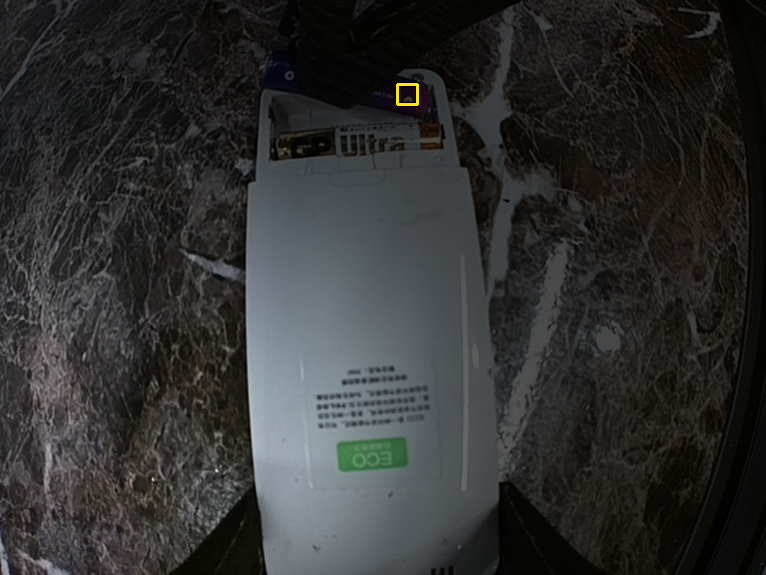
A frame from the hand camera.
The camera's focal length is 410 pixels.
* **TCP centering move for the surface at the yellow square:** Right 0.6 cm, up 9.3 cm
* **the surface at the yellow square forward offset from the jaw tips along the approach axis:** 4.6 cm
